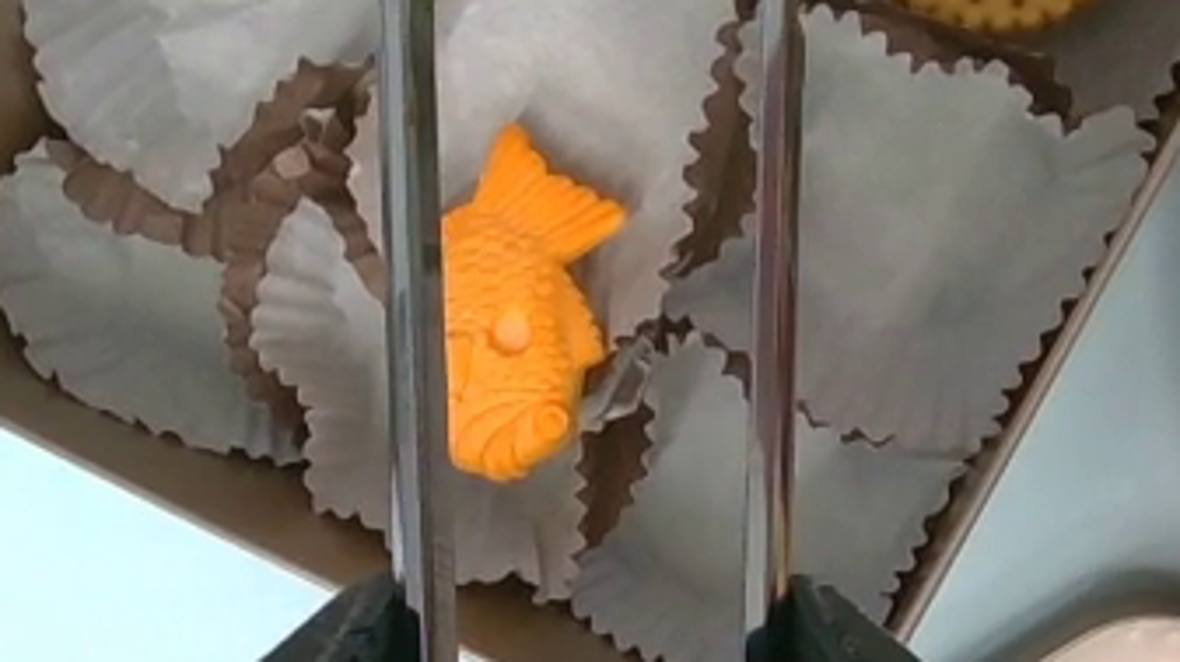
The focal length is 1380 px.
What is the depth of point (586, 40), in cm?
24.9
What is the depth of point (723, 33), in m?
0.227
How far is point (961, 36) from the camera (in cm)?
21.7
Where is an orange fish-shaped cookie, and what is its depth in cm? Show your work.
Location: (523, 323)
Edge pixels: (498, 481), (542, 158)
Apparent size = sqrt((542 - 498)^2 + (481 - 158)^2) = 326 px
Physical size ≈ 5.9 cm
Distance from the camera = focal length * physical size / apparent size = 1380 * 5.9 / 326 = 25.0 cm
